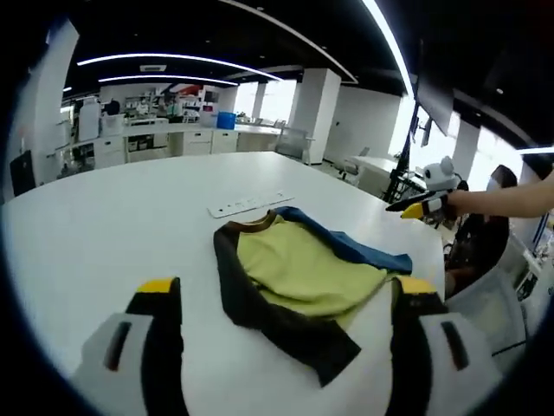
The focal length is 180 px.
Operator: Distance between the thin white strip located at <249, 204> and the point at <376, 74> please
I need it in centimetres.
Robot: My estimate is 489.9 cm.
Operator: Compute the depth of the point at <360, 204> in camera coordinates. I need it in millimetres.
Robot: Approximately 718 mm.
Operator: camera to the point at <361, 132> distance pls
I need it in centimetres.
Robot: The depth is 457.5 cm.
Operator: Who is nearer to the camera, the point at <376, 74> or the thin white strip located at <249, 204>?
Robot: The thin white strip located at <249, 204>.
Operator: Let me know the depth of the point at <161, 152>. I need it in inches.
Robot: It's roughly 134.6 in from the lens.
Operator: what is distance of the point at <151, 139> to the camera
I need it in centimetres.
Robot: Close to 346.7 cm.
